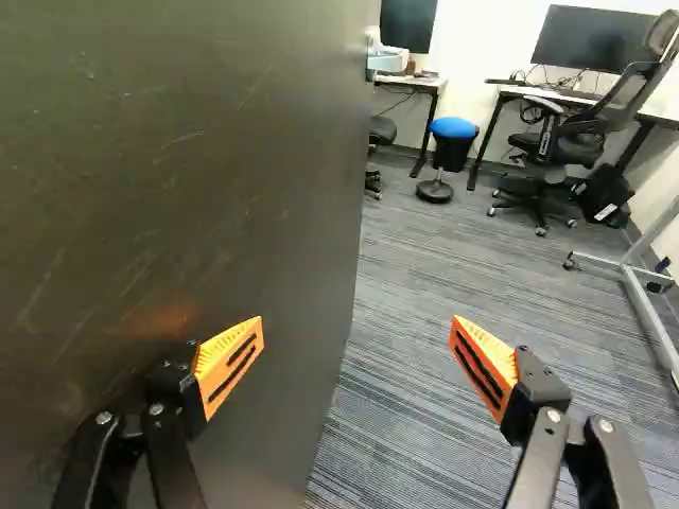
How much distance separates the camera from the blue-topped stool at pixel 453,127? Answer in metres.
1.74 meters
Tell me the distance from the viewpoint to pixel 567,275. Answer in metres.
1.52 meters
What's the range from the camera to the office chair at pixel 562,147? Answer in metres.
1.55 meters
